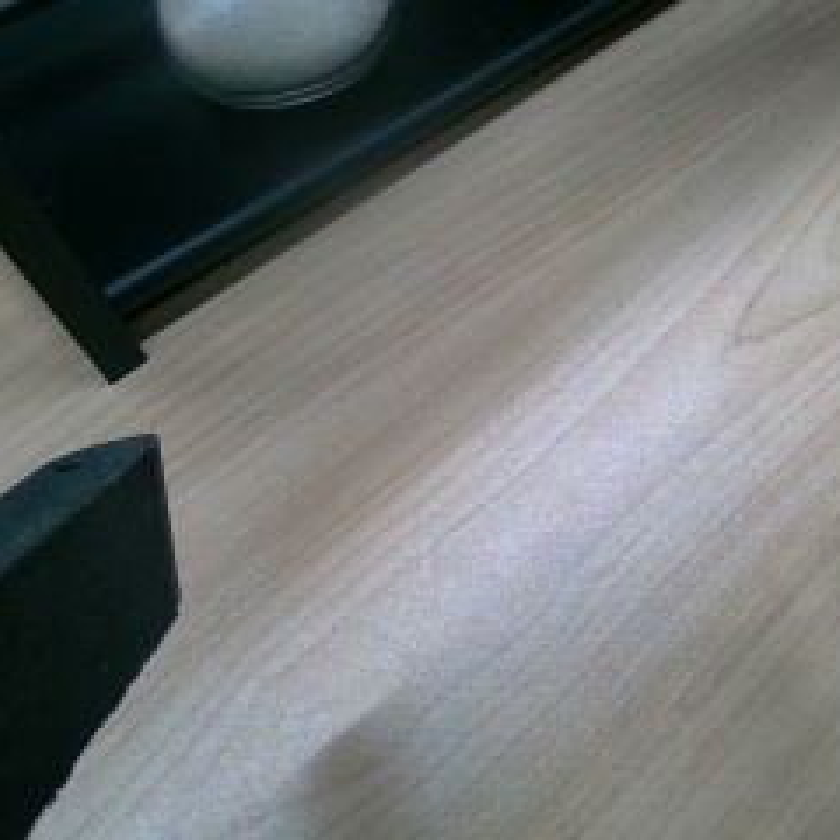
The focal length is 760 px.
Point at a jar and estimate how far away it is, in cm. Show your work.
Location: (274, 43)
Edges: (169, 54), (379, 54)
Size in pixels = 379 - 169 = 210 px
Actual size ≈ 5.6 cm
Distance from the camera = focal length · actual size / size in pixels = 760 · 5.6 / 210 = 20.3 cm
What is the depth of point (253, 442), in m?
0.15
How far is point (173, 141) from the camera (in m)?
0.21
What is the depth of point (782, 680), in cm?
10.8
